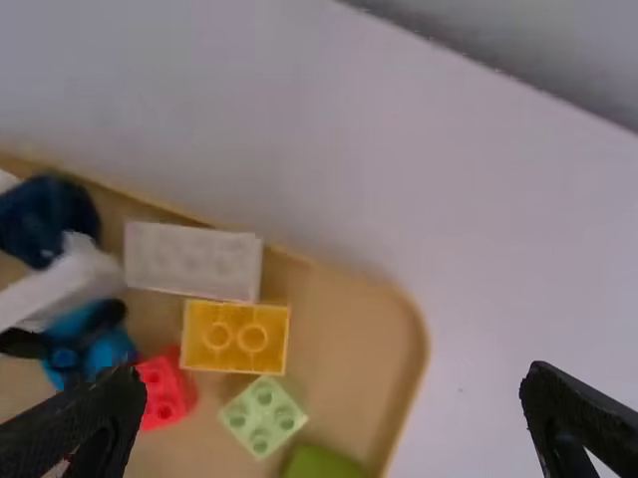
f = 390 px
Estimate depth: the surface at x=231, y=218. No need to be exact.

Somewhere near 21 cm.

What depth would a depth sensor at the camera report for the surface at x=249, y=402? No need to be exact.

Roughly 19 cm.

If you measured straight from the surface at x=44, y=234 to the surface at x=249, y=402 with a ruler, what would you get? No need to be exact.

About 12 cm, straight-line.

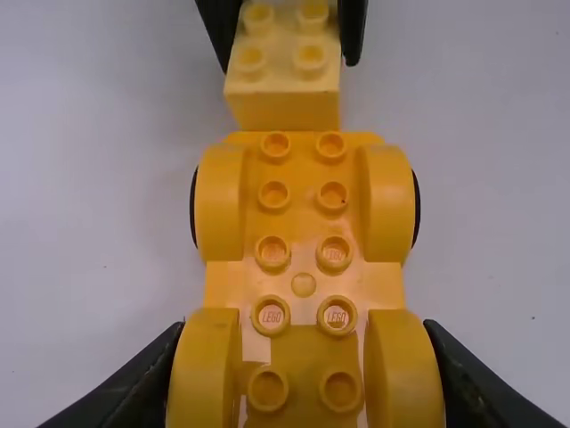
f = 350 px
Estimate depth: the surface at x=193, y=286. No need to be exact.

Somewhere near 11 cm.

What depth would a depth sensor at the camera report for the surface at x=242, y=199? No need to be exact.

Roughly 9 cm.

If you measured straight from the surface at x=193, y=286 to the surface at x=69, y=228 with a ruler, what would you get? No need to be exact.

About 5 cm, straight-line.

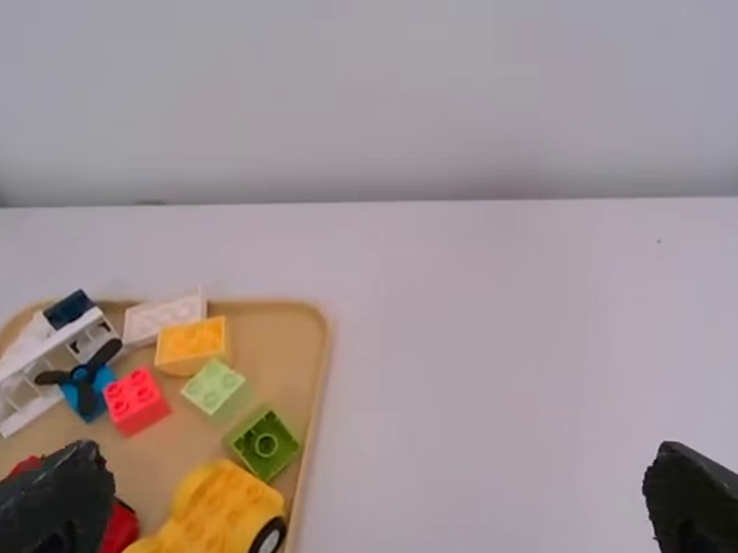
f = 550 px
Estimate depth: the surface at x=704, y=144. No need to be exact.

Somewhere near 44 cm.

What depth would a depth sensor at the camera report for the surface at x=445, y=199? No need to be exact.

Roughly 52 cm.

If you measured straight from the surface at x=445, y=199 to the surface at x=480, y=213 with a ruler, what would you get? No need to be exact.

About 6 cm, straight-line.

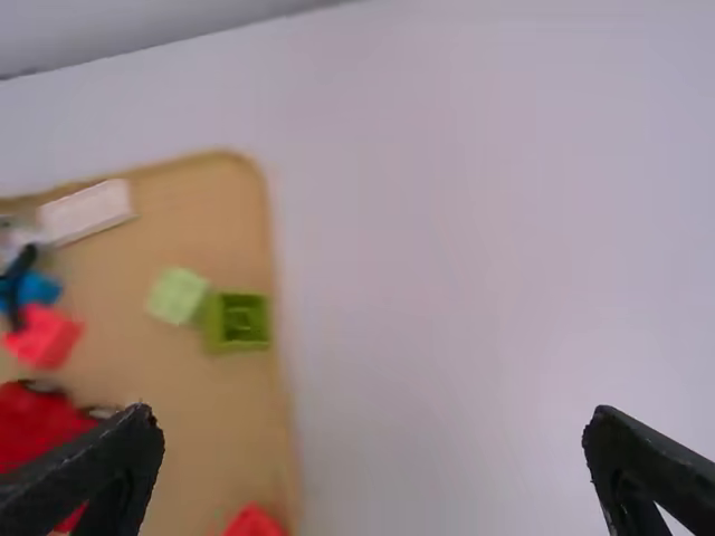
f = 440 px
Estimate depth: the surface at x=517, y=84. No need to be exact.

Somewhere near 32 cm.

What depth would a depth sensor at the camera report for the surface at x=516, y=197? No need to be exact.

Roughly 29 cm.

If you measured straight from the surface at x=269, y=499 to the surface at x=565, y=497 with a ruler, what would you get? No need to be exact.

About 16 cm, straight-line.

